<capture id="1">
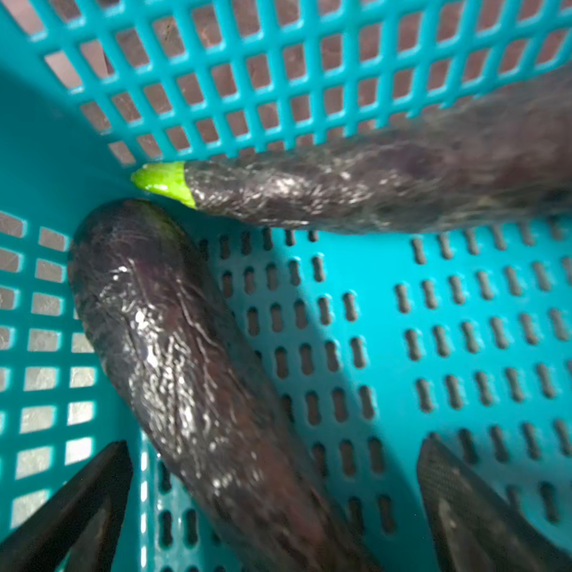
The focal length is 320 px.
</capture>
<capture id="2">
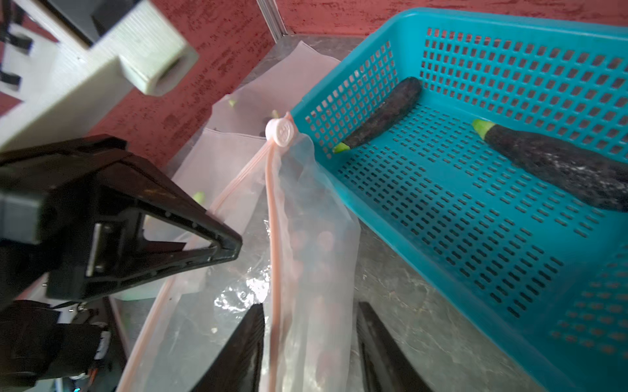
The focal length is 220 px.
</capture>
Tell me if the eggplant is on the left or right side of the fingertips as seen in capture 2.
right
